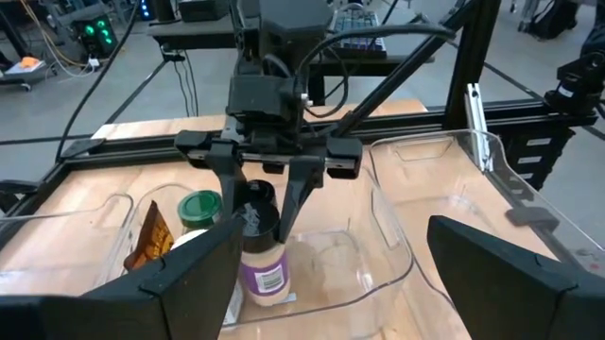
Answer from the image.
1. In this wrist-cam shot, should you move up or down to point straight at the purple label at (262, 277)?
A: down B: up
A
2. What's the distance from my viewpoint to the brown snack bag at (151, 243)?
A: 17.6 centimeters B: 11.4 centimeters C: 27.0 centimeters D: 41.6 centimeters
C
3. How do I reposition the tool tip sideways and up or down so it's aimed at the brown snack bag at (151, 243)?
A: right: 14.7 centimeters and down: 9.6 centimeters B: left: 14.7 centimeters and up: 9.6 centimeters C: left: 14.7 centimeters and down: 9.6 centimeters D: right: 14.7 centimeters and up: 9.6 centimeters
C
4. What side-to-side motion aligns the claw with the green lid at (199, 205)?
A: right: 11.6 centimeters B: left: 11.6 centimeters
B
5. Quick one: lateral offset from the jaws to the black cap at (252, 196)?
A: right: 6.2 centimeters B: left: 6.2 centimeters
B
6. Should the TCP slide left or right to align with the purple label at (262, 277)?
A: right B: left
B
